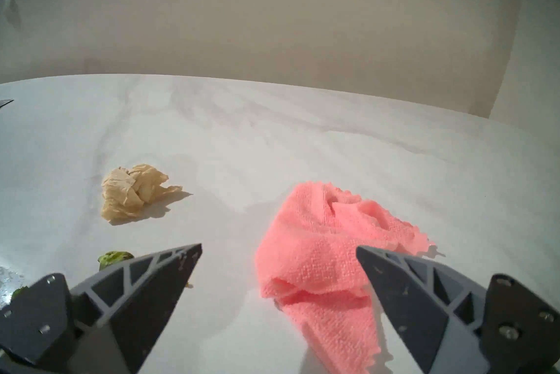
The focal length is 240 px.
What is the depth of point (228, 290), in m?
0.164
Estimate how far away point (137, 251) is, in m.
0.181
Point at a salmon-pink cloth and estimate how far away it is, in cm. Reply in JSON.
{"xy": [308, 269], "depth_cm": 15.3}
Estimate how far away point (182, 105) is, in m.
0.476
